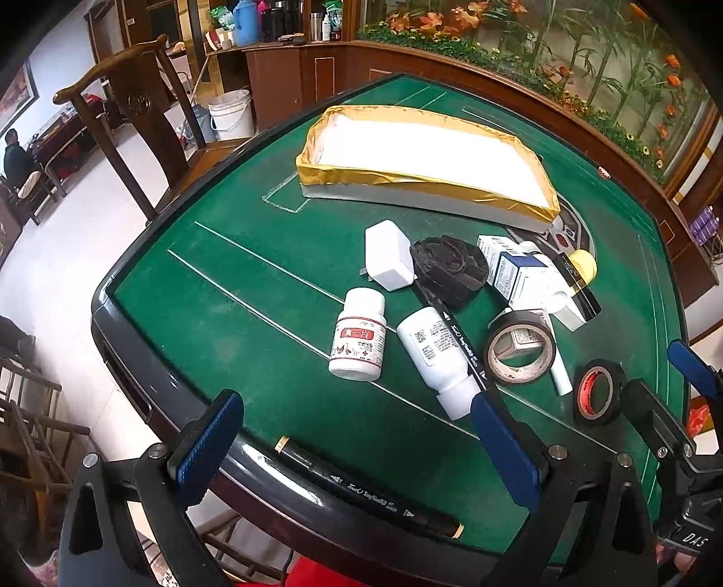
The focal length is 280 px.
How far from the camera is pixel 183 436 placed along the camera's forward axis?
0.069 metres

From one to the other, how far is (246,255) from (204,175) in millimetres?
163

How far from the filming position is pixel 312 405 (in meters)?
0.191

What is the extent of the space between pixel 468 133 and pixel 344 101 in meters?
0.247

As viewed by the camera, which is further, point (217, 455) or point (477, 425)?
point (477, 425)

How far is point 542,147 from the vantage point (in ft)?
1.353

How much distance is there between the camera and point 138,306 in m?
0.217

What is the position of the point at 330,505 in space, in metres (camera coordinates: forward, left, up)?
(0.150, 0.017, -0.128)

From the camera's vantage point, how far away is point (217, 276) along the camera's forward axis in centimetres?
23.5

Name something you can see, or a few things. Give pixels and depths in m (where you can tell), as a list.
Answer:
- wooden chair (136, 118)
- small black tape roll (597, 391)
- gold-edged white tray (425, 156): 0.323 m
- white adapter (389, 255): 0.202 m
- large tape roll (520, 346): 0.182 m

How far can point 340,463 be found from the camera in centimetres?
17.3

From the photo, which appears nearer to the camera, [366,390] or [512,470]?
[512,470]

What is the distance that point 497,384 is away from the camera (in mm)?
201

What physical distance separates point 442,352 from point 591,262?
22.1cm

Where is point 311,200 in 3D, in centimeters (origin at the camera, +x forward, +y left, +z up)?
(28.1, 5.0, 11.9)

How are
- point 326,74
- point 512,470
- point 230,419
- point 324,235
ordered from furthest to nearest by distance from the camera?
point 326,74 > point 324,235 > point 230,419 > point 512,470

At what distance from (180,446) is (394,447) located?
0.497 ft

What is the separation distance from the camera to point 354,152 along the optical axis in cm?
32.7
